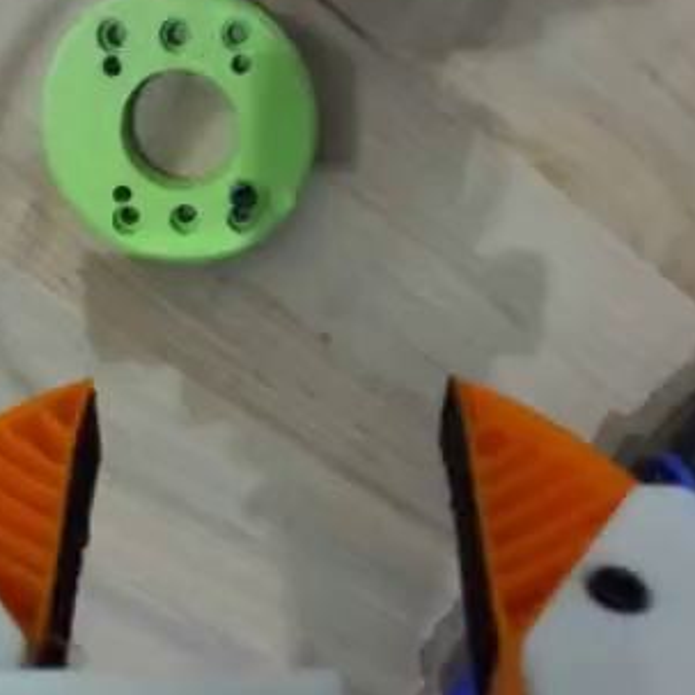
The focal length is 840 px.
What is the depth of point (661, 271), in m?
0.311
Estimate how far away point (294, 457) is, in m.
0.337
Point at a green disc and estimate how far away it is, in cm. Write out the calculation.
Pixel: (173, 26)
Edge pixels: (44, 120), (315, 120)
Span in pixels = 315 - 44 = 271 px
Actual span ~ 8.5 cm
Distance = focal length * actual span / span in pixels = 840 * 8.5 / 271 = 26.3 cm
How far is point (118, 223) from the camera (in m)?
0.282
